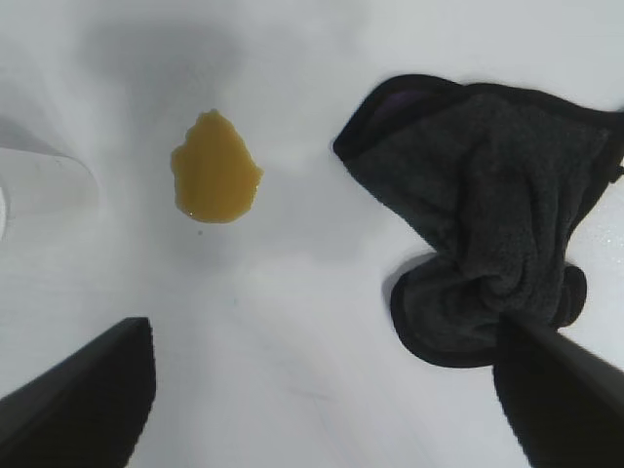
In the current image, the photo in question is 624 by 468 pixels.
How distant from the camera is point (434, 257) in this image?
0.24m

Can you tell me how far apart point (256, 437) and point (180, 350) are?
6.1 cm

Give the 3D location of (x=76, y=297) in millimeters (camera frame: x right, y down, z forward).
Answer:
(-133, 42, 281)

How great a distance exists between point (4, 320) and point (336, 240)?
0.649 feet

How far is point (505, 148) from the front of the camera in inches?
9.16

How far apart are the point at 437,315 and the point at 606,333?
0.08m

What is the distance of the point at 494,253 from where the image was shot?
21.6 cm

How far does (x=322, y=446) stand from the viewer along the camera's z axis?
256 millimetres

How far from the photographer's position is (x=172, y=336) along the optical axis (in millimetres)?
271

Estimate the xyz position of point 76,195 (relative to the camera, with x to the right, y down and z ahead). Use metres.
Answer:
(-0.126, -0.015, 0.266)

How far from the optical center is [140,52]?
0.27 meters

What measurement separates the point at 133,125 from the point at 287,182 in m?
0.09

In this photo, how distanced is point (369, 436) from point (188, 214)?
0.483 feet

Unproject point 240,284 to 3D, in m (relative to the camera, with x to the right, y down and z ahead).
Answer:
(-0.039, 0.032, 0.263)

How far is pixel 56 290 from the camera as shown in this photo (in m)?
0.28

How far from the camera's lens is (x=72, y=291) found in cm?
28.1

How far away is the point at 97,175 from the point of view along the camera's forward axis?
0.28 metres

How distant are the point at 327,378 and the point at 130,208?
0.14 metres
